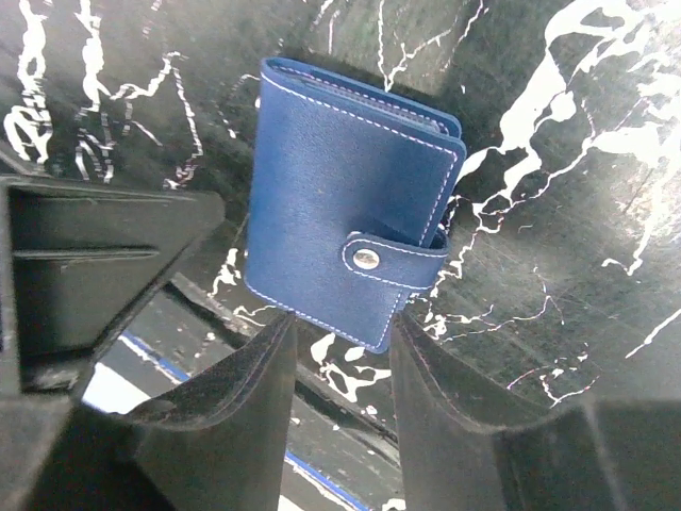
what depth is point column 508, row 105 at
147 millimeters

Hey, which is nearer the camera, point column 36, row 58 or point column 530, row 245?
point column 530, row 245

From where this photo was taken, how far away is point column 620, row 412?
33 millimeters

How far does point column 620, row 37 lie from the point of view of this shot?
126 millimeters

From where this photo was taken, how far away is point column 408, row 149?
149 millimeters

